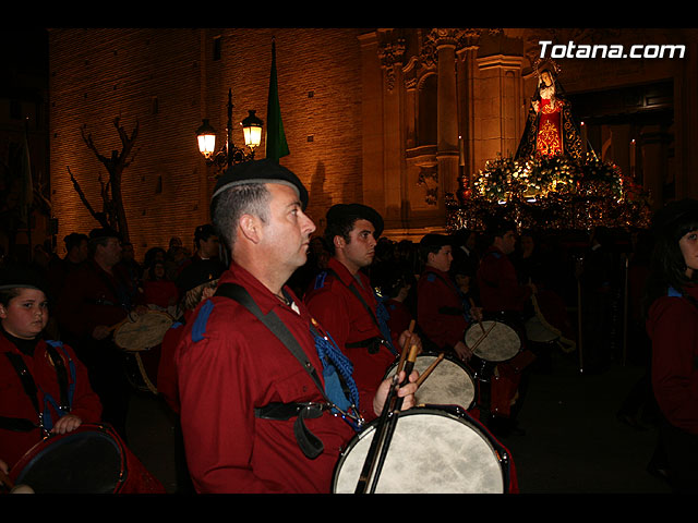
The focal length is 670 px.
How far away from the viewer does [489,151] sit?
53.7ft

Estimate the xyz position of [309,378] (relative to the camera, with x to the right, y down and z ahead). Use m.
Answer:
(-0.13, 0.37, 2.12)

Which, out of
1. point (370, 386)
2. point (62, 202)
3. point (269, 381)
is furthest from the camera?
point (62, 202)

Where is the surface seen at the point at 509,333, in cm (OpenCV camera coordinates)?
(152, 69, 635)

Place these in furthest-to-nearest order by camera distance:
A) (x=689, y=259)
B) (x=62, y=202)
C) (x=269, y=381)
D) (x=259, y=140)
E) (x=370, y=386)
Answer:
(x=62, y=202), (x=259, y=140), (x=370, y=386), (x=689, y=259), (x=269, y=381)

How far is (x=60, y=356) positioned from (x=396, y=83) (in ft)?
52.8

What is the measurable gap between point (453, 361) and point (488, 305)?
13.1 ft

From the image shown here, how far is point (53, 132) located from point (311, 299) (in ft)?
125

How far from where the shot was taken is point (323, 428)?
2186 mm

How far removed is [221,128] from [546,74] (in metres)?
16.2

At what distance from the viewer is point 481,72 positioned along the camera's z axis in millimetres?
16453

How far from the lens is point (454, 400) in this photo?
446 cm

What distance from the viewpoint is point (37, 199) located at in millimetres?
35344

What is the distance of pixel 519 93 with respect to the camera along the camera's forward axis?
645 inches

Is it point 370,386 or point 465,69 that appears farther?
point 465,69

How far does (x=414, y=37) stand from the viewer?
1833 centimetres

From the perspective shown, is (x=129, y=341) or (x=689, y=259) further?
(x=129, y=341)

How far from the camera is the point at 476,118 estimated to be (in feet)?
54.2

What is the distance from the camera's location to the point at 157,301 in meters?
8.73

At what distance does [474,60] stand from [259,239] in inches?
608

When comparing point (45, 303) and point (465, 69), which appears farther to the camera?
point (465, 69)

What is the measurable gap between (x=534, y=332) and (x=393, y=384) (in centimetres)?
689

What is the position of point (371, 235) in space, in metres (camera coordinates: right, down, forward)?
(0.15, -0.17, 4.57)
